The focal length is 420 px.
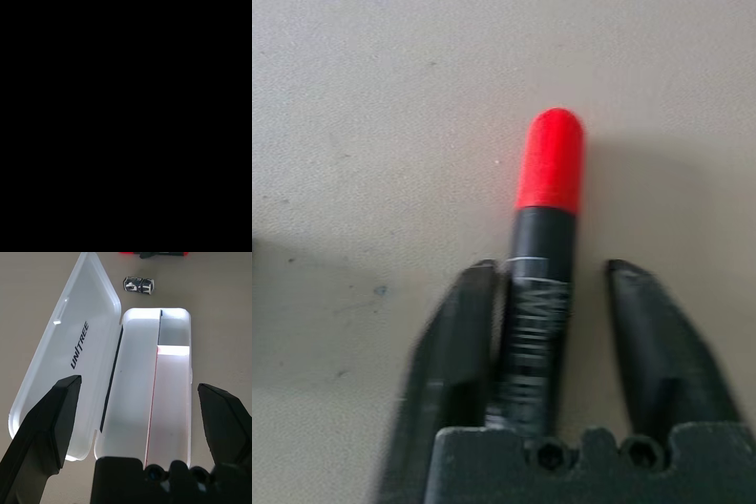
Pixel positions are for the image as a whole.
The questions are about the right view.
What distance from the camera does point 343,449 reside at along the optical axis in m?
0.13

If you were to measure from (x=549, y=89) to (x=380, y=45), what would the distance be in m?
0.07

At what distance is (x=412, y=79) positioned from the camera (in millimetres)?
158

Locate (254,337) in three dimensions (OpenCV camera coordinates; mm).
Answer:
(-82, 28, 137)

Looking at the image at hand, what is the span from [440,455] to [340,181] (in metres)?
0.12

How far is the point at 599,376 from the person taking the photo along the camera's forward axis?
0.13 meters

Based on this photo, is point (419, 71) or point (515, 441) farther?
point (419, 71)

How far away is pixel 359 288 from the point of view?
0.458ft

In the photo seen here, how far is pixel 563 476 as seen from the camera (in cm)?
5.8

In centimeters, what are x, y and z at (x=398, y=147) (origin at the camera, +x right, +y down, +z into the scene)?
(-3.8, -3.8, 15.1)

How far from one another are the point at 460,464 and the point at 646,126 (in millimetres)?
133

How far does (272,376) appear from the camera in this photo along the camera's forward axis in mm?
134

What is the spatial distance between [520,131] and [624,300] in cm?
7.7

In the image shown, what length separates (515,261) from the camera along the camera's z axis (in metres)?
0.12

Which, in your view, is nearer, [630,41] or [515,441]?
[515,441]

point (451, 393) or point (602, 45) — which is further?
point (602, 45)

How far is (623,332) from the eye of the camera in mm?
102
